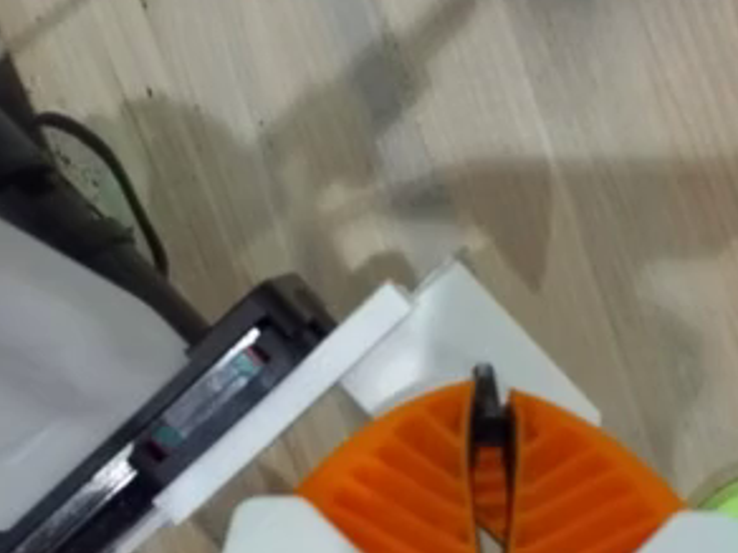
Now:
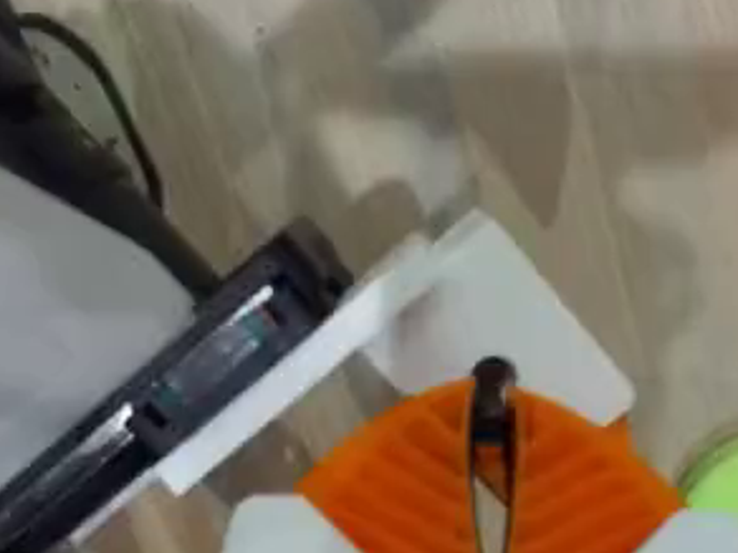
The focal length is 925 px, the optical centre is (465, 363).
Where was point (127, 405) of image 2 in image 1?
[129, 444]
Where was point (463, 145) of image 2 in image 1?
[453, 216]
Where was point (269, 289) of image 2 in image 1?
[255, 331]
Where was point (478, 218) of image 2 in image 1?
[451, 263]
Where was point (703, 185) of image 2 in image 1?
[681, 241]
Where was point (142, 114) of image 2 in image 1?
[155, 205]
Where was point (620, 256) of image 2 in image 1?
[607, 312]
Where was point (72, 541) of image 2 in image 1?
out of view
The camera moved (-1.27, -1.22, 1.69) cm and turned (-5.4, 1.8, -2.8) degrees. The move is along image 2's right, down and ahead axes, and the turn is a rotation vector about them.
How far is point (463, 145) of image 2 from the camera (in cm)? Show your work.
Same point in image 1: (453, 216)
Lens distortion: small
Without the rotation = (453, 216) rotated by (5.4, -1.8, 2.8) degrees = (433, 124)
Disparity in x = 433 - 463 = -30 px
Pixels from centre = 433 - 465 = -32 px
Depth = (focal length * move right - pixels from centre * move ahead) / disparity = (925 * (-1.27) - (-32) * 1.69) / (-30) = (-1174.75 - (-54.08)) / (-30) = -1120.67 / (-30) = 37.4 cm
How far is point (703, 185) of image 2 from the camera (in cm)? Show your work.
Same point in image 1: (681, 241)
Lens distortion: small
Without the rotation = (681, 241) rotated by (5.4, -1.8, 2.8) degrees = (662, 162)
Disparity in x = 662 - 703 = -41 px
Pixels from centre = 662 - 465 = 197 px
Depth = (focal length * move right - pixels from centre * move ahead) / disparity = (925 * (-1.27) - 197 * 1.69) / (-41) = (-1174.75 - 332.93) / (-41) = -1507.68 / (-41) = 36.8 cm
